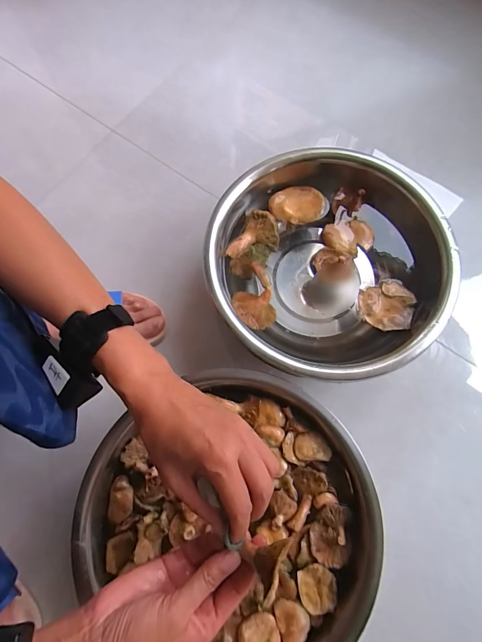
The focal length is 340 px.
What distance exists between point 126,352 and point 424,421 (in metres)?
0.450

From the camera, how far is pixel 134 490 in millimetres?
419

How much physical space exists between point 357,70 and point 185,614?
92.9 cm

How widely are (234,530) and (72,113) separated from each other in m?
0.773

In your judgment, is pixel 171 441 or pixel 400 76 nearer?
pixel 171 441

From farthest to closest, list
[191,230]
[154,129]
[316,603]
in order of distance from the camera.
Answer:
[154,129] → [191,230] → [316,603]

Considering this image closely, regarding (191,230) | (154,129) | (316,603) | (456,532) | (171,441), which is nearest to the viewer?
(171,441)

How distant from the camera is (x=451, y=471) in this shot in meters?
0.484

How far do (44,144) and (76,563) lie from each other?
692 millimetres

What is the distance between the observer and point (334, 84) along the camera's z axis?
71.9 cm

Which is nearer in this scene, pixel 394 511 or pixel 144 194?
pixel 394 511

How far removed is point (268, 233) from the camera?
1.657 ft

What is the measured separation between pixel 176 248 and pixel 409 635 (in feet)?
2.121

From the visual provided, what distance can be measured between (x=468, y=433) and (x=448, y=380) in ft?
0.256

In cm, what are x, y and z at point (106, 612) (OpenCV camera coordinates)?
(-10.8, 23.4, 27.3)

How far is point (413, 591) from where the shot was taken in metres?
0.458

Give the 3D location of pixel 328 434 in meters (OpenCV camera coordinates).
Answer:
(0.108, 0.140, 0.419)

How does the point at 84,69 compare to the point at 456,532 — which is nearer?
the point at 456,532

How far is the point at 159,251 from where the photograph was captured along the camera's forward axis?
0.586m

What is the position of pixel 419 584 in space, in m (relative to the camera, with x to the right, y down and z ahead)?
(0.241, 0.355, 0.459)

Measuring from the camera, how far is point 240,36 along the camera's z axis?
2.356 feet

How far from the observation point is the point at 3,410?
241 millimetres

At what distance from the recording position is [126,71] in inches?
27.72
